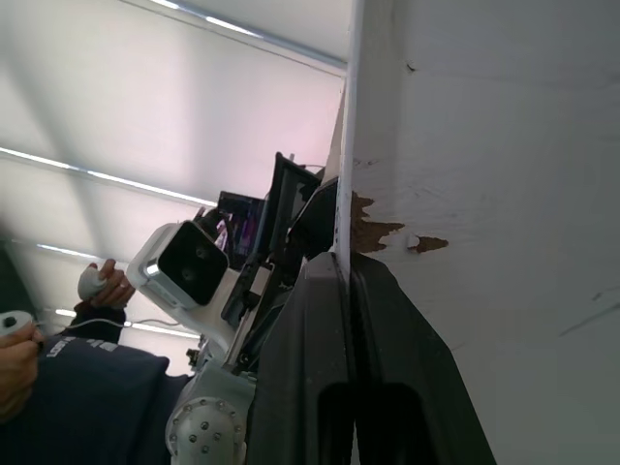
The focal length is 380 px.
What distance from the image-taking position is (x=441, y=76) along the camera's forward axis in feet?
0.443

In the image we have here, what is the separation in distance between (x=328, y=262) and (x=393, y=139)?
2.24 inches

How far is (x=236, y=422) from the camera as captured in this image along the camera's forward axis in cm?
25.7

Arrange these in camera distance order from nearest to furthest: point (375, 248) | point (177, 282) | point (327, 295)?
point (327, 295) < point (375, 248) < point (177, 282)

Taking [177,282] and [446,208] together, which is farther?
[177,282]

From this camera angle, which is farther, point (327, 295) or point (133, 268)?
point (133, 268)

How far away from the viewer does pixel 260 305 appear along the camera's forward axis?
21.0cm

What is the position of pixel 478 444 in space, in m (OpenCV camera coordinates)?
(0.026, 0.032, 0.056)

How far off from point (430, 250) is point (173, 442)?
0.223 metres

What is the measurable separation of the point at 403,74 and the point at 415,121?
18 mm

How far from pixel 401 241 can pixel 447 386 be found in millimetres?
62

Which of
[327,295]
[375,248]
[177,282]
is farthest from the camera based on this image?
[177,282]

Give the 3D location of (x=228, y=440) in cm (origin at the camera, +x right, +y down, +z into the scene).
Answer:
(-5.1, 13.9, 25.1)

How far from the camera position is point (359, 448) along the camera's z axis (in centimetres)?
6.6

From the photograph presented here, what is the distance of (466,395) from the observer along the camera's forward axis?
61 mm

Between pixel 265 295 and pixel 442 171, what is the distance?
122 millimetres

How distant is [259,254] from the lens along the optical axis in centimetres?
22.4

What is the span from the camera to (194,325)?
0.221 meters

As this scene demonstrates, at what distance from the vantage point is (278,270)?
216 millimetres

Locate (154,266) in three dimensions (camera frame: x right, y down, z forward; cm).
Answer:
(-8.0, 1.9, 20.4)

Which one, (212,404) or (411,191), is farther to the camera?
(212,404)

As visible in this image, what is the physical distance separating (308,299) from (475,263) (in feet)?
0.239

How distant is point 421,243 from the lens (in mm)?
120
